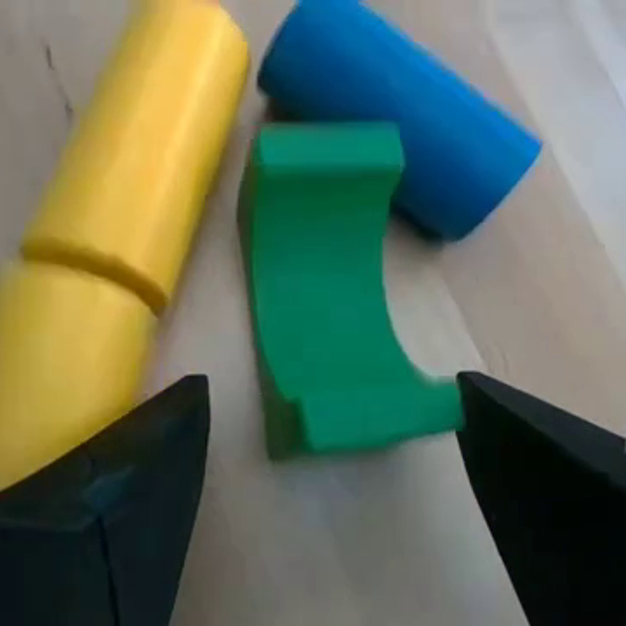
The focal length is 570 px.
- Is it false that the yellow cylinder at 84,289 sits right of the photo's centre?
- yes
- If this photo were flipped left-to-right, would the yellow cylinder at 84,289 be to the left or right of the blue cylinder at 346,70?
- right
